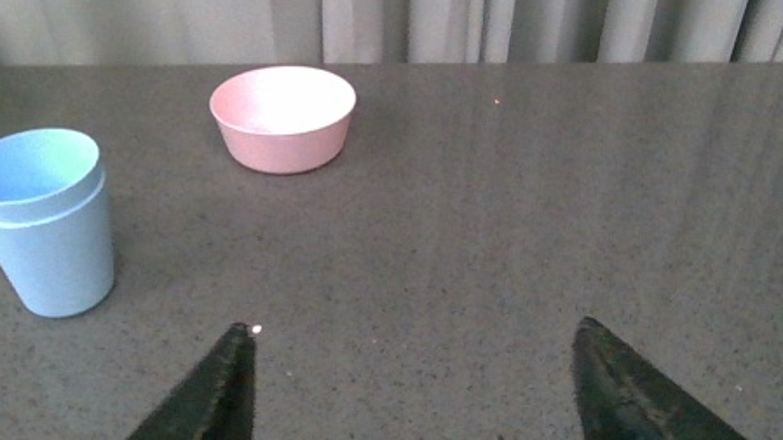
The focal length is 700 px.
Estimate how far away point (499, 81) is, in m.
0.708
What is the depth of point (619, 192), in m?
0.538
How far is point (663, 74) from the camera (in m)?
0.722
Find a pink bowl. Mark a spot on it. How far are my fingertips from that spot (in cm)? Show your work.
Where the fingertips would meet: at (409, 339), depth ≈ 10.0 cm
Pink bowl: at (281, 117), depth ≈ 62.9 cm
Ahead = object depth − fingertip depth = 62.9 − 10.0 = 52.9 cm
Right of the fingertips ≈ -7.4 cm
Down from the fingertips ≈ -8.1 cm
Distance = √(ahead² + right² + down²) = √(52.9² + (-7.4)² + (-8.1)²) = 54.0 cm
